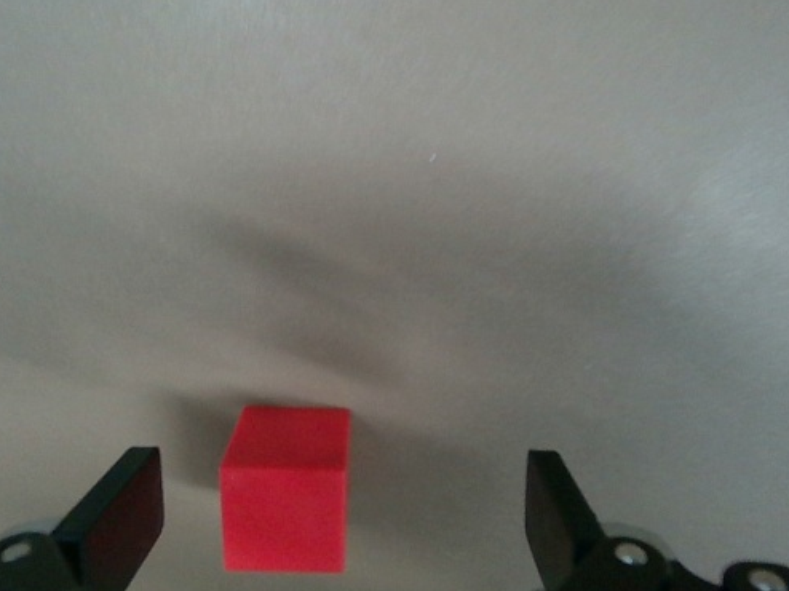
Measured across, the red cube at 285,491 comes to 33 millimeters.
